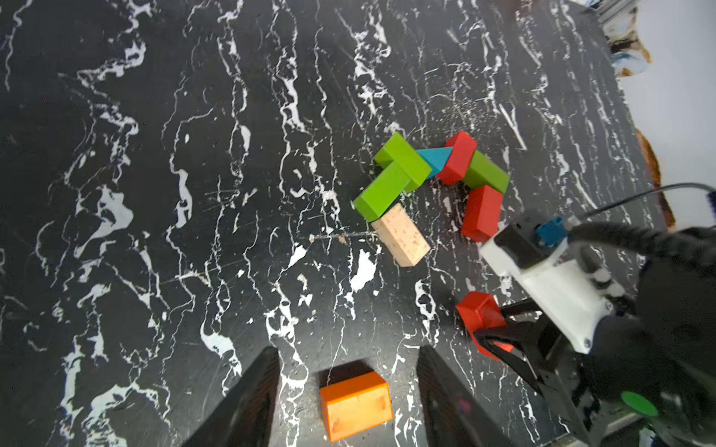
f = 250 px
The real-world width of the plain-wood bar at column 401, row 234 is close to 1.5 inches.
The longest side of the plain-wood bar at column 401, row 234 is approximately 2.3 inches.
In the real scene, the teal triangle at column 436, row 161 and the plain-wood bar at column 401, row 234 are separated by 3.8 inches, point to point.
The red bar at column 458, row 157 and the orange block differ in depth, and the closer of them is the orange block.
